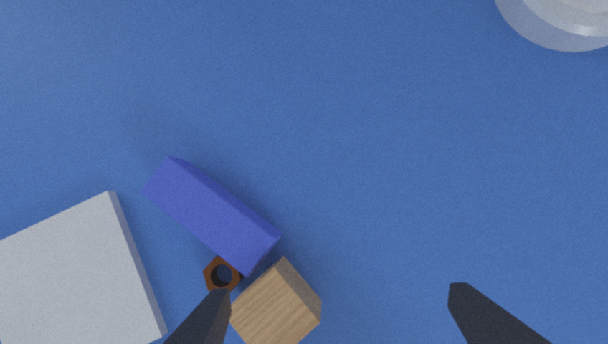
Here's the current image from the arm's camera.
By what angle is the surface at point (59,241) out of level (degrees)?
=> 0°
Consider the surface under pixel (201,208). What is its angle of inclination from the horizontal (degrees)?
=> 0°
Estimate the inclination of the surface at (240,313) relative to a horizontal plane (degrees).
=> 0°
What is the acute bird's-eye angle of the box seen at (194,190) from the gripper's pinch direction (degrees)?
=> 38°
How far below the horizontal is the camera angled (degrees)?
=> 83°
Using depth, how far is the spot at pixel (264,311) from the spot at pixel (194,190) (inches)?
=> 3in
